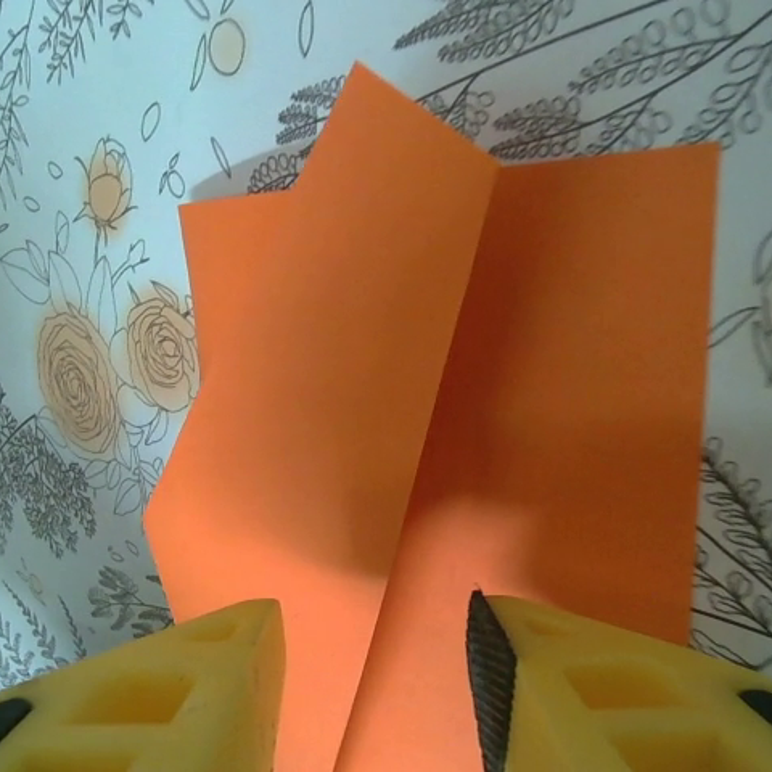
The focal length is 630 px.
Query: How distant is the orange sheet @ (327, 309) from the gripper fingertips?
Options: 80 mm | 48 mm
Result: 48 mm
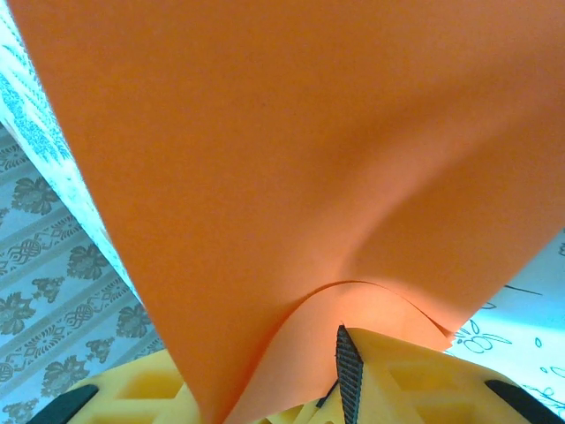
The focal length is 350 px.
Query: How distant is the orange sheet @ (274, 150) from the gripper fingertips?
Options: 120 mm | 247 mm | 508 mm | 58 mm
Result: 58 mm
